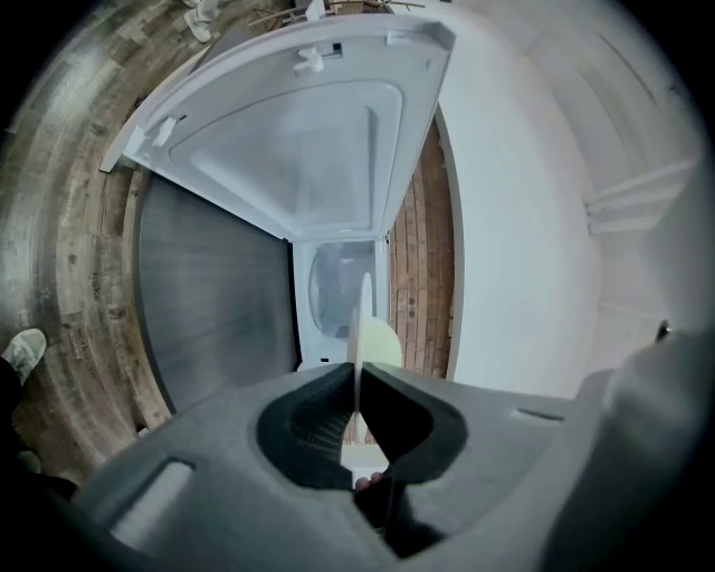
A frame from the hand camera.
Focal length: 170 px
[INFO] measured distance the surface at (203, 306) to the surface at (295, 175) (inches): 7.5
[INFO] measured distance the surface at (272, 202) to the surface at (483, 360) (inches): 45.8
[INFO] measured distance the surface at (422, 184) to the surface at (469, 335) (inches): 34.2
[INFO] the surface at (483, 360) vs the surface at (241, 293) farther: surface at (483, 360)
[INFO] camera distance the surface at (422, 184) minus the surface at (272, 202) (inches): 25.1
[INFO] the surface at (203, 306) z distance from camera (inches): 6.6
